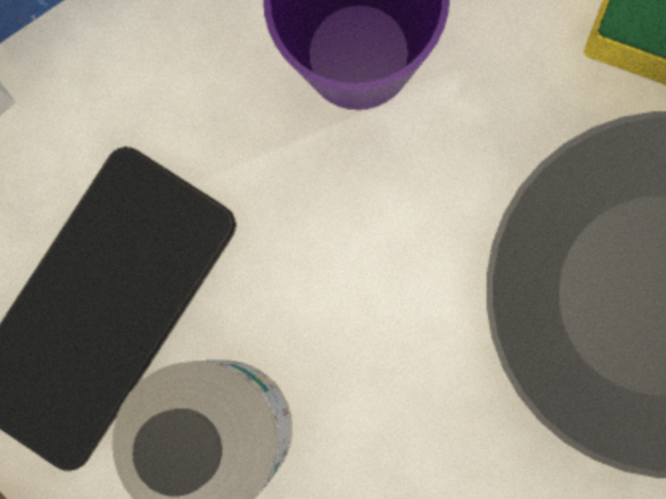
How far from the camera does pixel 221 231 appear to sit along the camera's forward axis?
19.88 inches

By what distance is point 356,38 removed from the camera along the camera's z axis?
0.516 m

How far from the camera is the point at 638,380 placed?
0.496 metres

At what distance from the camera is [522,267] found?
1.614 ft

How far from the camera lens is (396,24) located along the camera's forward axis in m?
0.516

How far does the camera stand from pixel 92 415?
499 mm

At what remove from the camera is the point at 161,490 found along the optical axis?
14.74 inches

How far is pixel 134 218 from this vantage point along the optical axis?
0.507 metres
